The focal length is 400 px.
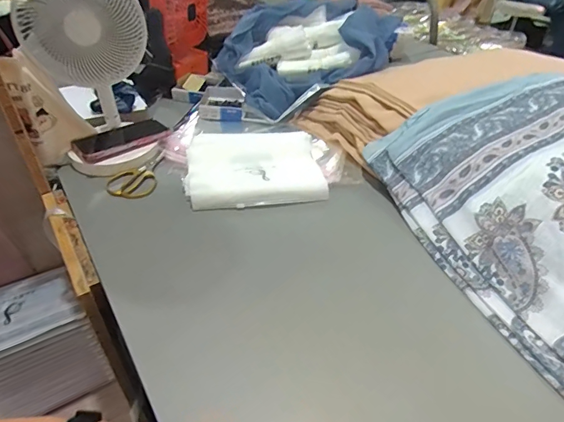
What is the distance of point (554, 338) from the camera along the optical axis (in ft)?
1.517

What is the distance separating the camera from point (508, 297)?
1.663 ft

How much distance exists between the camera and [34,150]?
0.705m

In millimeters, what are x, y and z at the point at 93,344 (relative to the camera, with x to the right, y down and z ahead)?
(-367, 260, 785)

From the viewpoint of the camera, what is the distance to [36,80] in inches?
29.07

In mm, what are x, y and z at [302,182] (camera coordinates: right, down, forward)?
(36, -48, 695)

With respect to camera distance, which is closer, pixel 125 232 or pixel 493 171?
pixel 493 171

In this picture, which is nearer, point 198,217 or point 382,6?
point 198,217

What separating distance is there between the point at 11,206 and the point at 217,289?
450 mm

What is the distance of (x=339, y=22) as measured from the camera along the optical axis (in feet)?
3.530

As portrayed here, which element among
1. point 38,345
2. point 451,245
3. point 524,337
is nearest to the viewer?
point 524,337

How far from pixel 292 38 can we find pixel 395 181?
528mm

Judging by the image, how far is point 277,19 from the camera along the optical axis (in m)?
1.030

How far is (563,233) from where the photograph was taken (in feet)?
1.681

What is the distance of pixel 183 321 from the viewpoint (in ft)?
1.973

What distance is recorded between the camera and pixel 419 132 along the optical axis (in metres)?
0.665

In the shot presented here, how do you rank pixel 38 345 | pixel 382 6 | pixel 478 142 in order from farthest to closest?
pixel 382 6 > pixel 38 345 > pixel 478 142

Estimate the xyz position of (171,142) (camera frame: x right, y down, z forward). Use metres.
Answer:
(-0.220, -0.135, 0.800)

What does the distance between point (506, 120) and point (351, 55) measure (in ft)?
1.434

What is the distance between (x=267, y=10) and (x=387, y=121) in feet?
1.612

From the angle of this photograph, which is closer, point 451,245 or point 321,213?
point 451,245

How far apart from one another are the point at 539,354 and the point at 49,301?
788mm

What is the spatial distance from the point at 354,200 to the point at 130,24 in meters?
0.470
